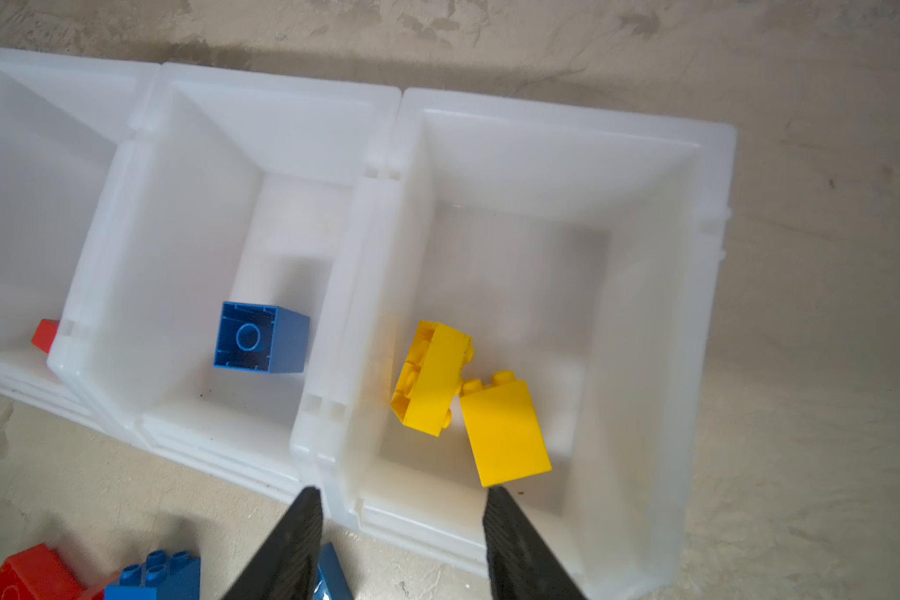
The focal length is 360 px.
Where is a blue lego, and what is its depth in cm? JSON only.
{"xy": [264, 333], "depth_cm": 18.6}
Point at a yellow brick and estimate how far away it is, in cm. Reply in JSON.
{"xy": [499, 411], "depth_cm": 16.5}
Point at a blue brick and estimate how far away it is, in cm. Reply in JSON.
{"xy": [331, 597], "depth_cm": 18.2}
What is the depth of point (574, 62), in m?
0.219
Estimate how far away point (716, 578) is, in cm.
17.0
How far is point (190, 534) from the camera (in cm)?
22.2
